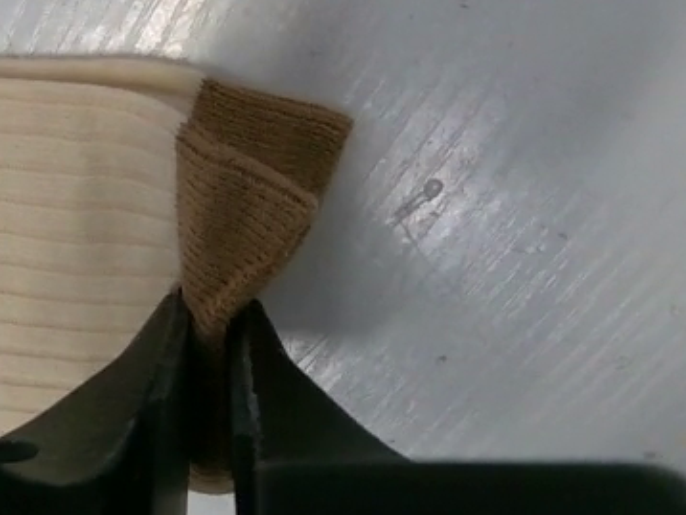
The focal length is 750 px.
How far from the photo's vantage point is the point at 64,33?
5.09 inches

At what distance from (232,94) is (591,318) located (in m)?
0.083

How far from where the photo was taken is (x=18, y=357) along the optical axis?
0.143m

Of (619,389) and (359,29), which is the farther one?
(619,389)

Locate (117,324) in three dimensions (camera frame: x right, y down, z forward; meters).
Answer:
(-0.044, 0.013, 0.142)

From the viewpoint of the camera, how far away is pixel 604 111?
5.54 inches

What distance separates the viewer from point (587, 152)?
0.143m

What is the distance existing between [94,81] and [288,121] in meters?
0.036

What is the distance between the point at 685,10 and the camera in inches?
5.30

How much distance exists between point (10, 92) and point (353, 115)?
0.063m

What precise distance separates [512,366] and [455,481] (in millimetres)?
129

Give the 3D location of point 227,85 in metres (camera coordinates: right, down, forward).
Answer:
(-0.021, -0.031, 0.134)

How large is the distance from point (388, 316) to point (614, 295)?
0.044 metres

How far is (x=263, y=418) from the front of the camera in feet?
0.284

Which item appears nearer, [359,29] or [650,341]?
[359,29]

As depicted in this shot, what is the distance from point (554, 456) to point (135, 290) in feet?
0.315

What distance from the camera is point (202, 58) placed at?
0.132m

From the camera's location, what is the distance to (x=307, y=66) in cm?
13.4

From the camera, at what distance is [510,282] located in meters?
0.153

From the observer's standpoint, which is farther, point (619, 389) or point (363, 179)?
point (619, 389)

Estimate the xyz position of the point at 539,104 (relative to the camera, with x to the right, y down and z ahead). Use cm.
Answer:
(3.5, -2.8, 13.9)
